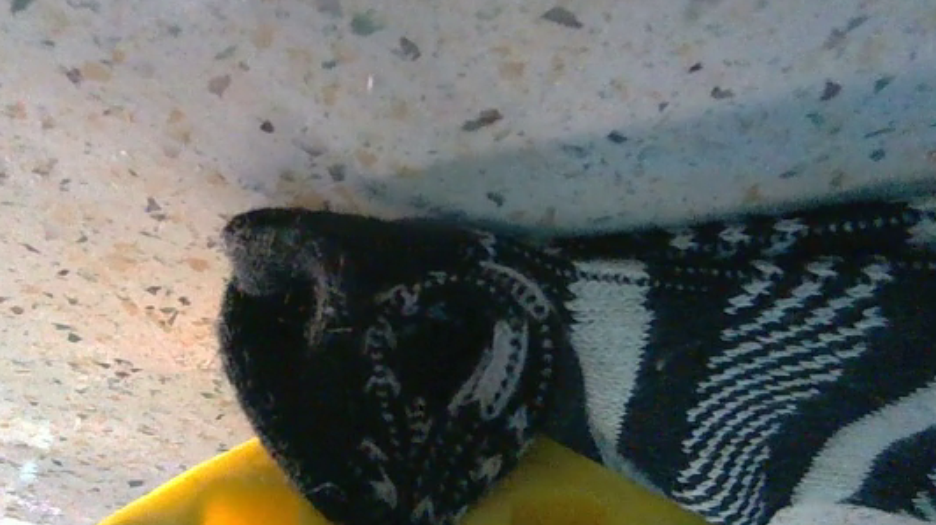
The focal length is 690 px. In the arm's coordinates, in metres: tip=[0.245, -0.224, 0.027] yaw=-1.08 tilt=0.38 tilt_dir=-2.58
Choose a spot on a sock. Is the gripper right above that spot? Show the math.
Sock: pixel (415, 348)
Where the gripper would land: (403, 331)
Offset right in the image ~ 0.001 m
Offset up in the image ~ 0.023 m, after correcting for the viewing angle (in raw pixels, the point is below the landing spot)
Image right, in the arm's axes = (cos(yaw), sin(yaw)) = (cos(-1.08), sin(-1.08)) = (0.471, -0.882)
Image up, in the arm's axes = (-sin(yaw), cos(yaw)) = (0.882, 0.471)
Move = offset right * image right + offset up * image up = 0.001 * (0.471, -0.882) + 0.023 * (0.882, 0.471) = (0.021, 0.010) m
Goal = tip + move = (0.245, -0.224) + (0.021, 0.010) = (0.266, -0.214) m
Distance to move = sqrt(0.021**2 + 0.010**2) = 0.023 m
Lined up (within 0.02 m)? 0.023 >= 0.02, so no
